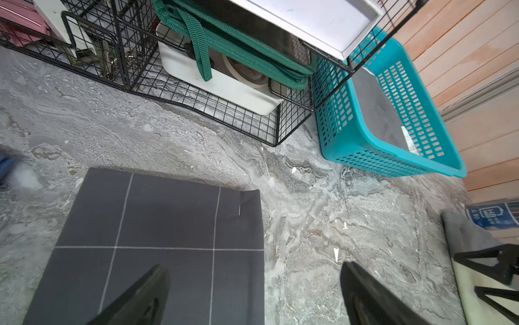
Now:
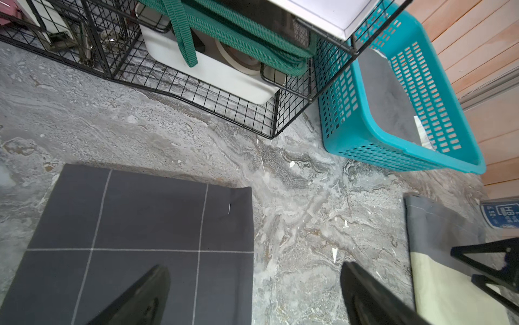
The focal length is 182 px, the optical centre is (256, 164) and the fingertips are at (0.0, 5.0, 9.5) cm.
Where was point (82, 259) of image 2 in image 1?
[107, 256]
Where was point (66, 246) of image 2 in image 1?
[91, 244]
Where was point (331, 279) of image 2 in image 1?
[334, 277]
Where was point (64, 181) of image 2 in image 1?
[88, 183]
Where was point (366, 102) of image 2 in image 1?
[360, 112]
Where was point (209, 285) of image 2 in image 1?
[224, 282]
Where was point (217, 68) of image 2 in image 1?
[227, 82]
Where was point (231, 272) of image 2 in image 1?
[243, 269]
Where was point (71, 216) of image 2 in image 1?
[96, 216]
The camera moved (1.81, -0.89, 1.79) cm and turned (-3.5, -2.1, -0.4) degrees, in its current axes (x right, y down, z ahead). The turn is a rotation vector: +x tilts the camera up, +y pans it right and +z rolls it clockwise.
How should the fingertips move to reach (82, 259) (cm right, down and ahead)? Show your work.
In image 1: (107, 256)
Lens distortion: small
Without the rotation = (107, 256) rotated by (3.5, 2.1, 0.4) degrees = (121, 239)
Parallax in x = 121 - 82 = 39 px
Pixels from centre = 121 - 256 = -135 px
Depth = (focal length * move right - pixels from centre * move ahead) / parallax = (182 * 1.81 - (-135) * 1.79) / 39 = (329.42 - (-241.65)) / 39 = 571.07 / 39 = 14.6 cm
Right of the camera ~ -14.0 cm
Down from the camera ~ 7.2 cm
From the fingertips = (right, down, depth) - fingertips = (-14.0, 7.2, 14.6) - (0.0, 5.0, 9.5) = (-14.0, 2.2, 5.1) cm
Is that point where the fingertips would close? no
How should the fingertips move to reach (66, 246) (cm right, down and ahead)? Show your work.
In image 1: (91, 244)
Lens distortion: small
Without the rotation = (91, 244) rotated by (3.5, 2.1, 0.4) degrees = (106, 228)
Parallax in x = 106 - 66 = 40 px
Pixels from centre = 106 - 256 = -150 px
Depth = (focal length * move right - pixels from centre * move ahead) / parallax = (182 * 1.81 - (-150) * 1.79) / 40 = (329.42 - (-268.5)) / 40 = 597.92 / 40 = 14.9 cm
Right of the camera ~ -15.6 cm
Down from the camera ~ 6.3 cm
From the fingertips = (right, down, depth) - fingertips = (-15.6, 6.3, 14.9) - (0.0, 5.0, 9.5) = (-15.6, 1.3, 5.4) cm
Is that point where the fingertips would close? no
